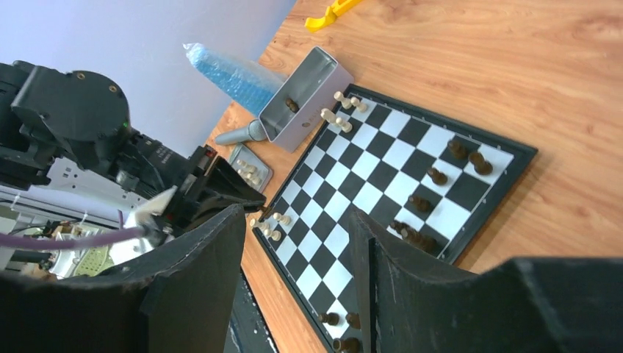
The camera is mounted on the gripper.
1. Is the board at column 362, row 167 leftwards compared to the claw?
Nope
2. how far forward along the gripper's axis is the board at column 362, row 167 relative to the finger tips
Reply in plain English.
Counting only the direction the gripper points, the board at column 362, row 167 is ahead of the jaw tips by 22 cm.
